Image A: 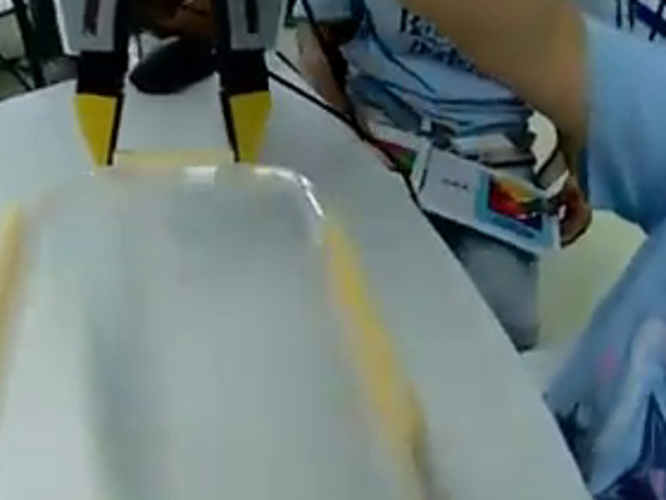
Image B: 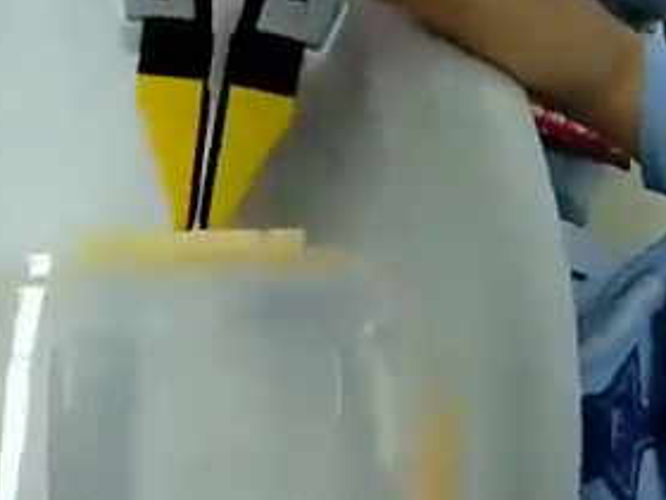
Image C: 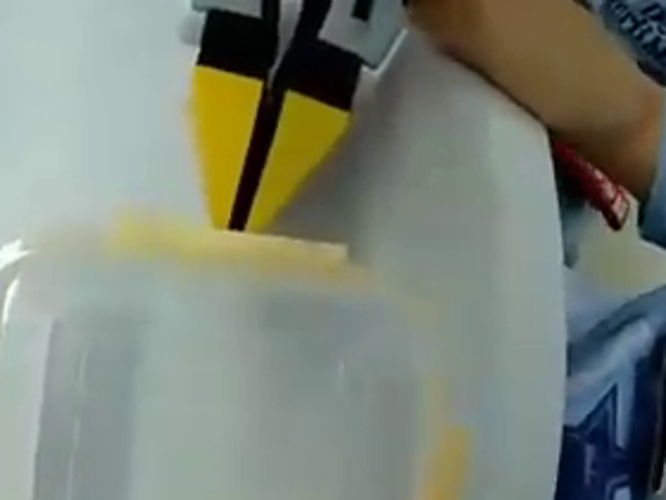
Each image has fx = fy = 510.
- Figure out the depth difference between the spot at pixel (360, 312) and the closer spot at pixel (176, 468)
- Approximately 45 mm.
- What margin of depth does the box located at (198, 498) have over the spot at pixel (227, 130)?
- My estimate is 31 mm.
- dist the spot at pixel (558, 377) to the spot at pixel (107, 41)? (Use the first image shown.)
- Just about 457 mm.
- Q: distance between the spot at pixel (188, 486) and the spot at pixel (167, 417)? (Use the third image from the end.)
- Roughly 34 mm.
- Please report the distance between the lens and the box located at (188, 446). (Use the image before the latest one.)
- It's about 177 mm away.
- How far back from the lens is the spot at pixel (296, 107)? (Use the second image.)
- Around 241 mm.
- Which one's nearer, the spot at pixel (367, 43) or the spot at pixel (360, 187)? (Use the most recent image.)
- The closer one is the spot at pixel (367, 43).
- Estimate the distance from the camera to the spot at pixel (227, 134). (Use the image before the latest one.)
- About 145 mm from the camera.
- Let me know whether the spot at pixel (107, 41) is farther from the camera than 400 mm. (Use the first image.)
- No
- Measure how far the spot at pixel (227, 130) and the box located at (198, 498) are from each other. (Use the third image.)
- That's roughly 135 mm.
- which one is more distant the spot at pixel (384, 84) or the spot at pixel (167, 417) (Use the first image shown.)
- That's the spot at pixel (384, 84).
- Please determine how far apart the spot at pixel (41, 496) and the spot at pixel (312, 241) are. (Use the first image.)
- It's about 175 mm.
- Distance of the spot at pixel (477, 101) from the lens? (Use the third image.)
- Around 284 mm.
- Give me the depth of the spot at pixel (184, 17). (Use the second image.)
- I'd estimate 144 mm.
